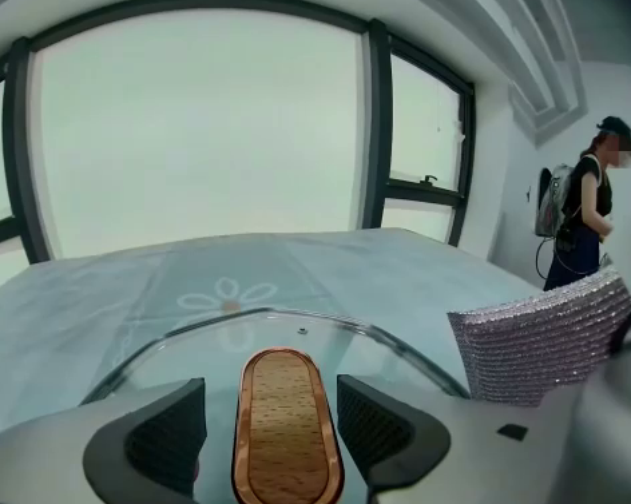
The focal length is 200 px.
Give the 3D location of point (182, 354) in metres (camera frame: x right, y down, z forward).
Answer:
(-0.124, 0.098, 0.149)

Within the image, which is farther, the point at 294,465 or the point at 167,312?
the point at 167,312

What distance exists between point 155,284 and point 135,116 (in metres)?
0.822

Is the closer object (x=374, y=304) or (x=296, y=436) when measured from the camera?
(x=296, y=436)

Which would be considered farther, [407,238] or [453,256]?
[407,238]

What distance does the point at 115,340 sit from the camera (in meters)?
0.141

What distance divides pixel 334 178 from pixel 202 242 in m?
0.754

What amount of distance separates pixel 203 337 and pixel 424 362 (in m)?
0.228

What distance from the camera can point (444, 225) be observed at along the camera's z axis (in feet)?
4.730

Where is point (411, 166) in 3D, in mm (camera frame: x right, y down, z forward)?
(570, -506, 1155)

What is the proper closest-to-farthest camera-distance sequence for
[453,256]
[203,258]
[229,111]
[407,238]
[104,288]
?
[104,288] < [203,258] < [453,256] < [407,238] < [229,111]

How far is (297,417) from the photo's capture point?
6.0 centimetres

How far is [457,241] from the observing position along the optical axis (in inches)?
58.20

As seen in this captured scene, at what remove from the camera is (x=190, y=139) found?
691 millimetres

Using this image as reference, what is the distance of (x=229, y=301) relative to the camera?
245mm

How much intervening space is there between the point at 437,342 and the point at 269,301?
0.697ft

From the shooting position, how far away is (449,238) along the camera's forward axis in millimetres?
1503

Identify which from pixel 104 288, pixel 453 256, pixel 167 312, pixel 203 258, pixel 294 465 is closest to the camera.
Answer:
pixel 294 465

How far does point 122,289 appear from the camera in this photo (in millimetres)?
234

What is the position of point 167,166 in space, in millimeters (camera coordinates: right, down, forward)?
(-590, -381, 678)

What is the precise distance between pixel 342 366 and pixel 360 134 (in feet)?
3.662

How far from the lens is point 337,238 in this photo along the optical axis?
578 millimetres

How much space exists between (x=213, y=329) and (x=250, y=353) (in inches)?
2.24
